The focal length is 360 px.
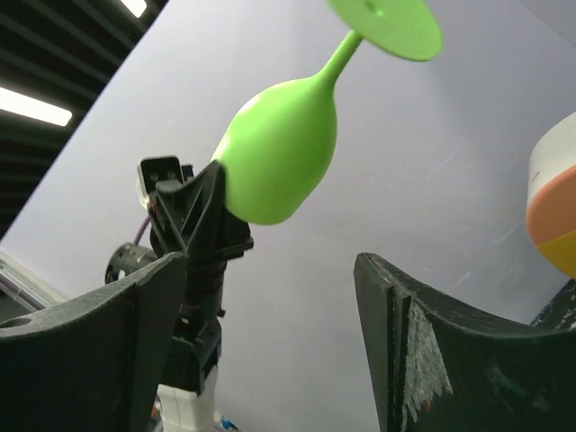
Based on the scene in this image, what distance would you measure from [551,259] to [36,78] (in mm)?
2504

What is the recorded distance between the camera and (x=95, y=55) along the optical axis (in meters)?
2.293

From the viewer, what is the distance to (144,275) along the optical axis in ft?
0.361

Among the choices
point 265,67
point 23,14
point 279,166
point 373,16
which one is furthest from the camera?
point 23,14

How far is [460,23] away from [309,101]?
0.625 m

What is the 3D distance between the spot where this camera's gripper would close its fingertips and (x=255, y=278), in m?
0.589

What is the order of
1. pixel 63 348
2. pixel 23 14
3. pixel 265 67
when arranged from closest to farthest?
pixel 63 348
pixel 265 67
pixel 23 14

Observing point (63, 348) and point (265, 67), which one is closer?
point (63, 348)

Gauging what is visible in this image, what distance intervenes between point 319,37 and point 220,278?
534 millimetres

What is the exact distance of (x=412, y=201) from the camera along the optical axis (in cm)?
69.9

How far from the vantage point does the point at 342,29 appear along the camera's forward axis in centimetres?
67.3

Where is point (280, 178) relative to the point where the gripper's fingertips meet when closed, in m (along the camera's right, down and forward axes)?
(0.003, -0.044, 0.087)

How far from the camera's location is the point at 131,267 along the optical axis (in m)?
0.365

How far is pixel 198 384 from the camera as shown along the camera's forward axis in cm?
37.8

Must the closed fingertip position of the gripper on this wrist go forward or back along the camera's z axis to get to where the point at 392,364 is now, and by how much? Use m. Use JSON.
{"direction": "back", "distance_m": 0.048}

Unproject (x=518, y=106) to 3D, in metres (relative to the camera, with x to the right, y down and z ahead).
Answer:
(0.443, -0.217, 0.673)

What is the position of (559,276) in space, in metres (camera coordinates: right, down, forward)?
(0.529, 0.112, 0.684)

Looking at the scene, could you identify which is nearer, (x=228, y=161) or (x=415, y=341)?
(x=415, y=341)

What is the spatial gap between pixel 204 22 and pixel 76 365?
0.746m

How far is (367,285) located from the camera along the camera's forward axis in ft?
0.422

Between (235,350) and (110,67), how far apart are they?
2479 millimetres

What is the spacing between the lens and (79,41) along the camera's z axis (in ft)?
6.956

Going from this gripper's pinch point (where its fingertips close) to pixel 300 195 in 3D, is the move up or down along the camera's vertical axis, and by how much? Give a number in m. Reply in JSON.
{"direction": "up", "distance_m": 0.034}

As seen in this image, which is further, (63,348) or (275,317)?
(275,317)

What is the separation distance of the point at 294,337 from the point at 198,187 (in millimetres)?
532

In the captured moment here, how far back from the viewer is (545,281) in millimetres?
696

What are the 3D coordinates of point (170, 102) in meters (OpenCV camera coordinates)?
(-0.234, -0.232, 0.698)
